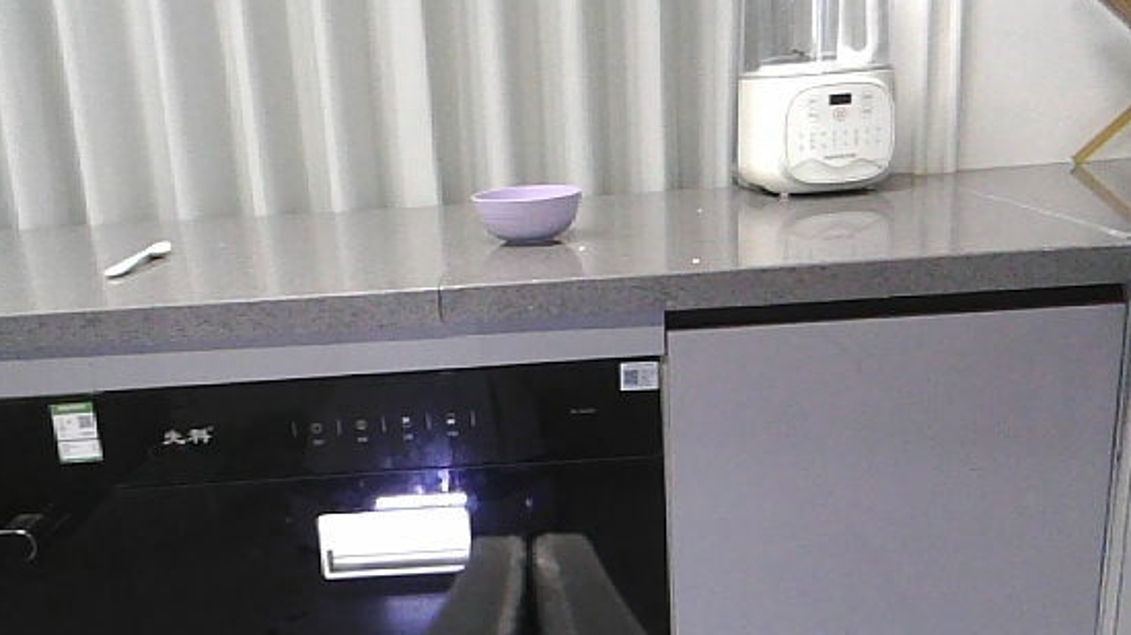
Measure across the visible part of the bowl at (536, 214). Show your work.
Physical span ~ 11.1 cm
Opposite edges: (480, 214), (574, 214)
Span in the image = 574 - 480 = 94 px
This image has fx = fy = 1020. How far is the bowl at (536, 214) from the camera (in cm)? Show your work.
Depth = focal length * physical span / span in the image = 1020 * 11.1 / 94 = 120.4 cm
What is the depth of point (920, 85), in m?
1.547
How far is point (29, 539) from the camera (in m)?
1.065
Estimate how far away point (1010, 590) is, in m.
1.108
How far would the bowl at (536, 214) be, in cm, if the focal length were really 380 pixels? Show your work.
Depth = focal length * physical span / span in the image = 380 * 11.1 / 94 = 44.9 cm
